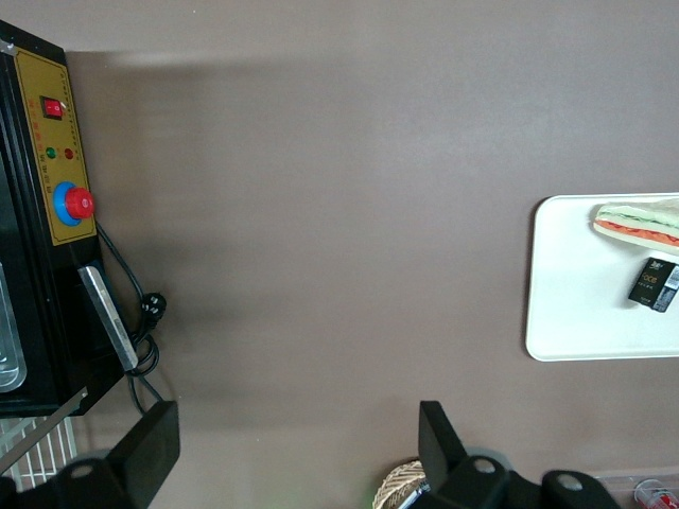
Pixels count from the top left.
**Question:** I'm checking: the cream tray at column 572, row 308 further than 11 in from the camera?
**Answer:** yep

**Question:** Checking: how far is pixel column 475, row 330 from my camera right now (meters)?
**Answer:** about 0.636 m

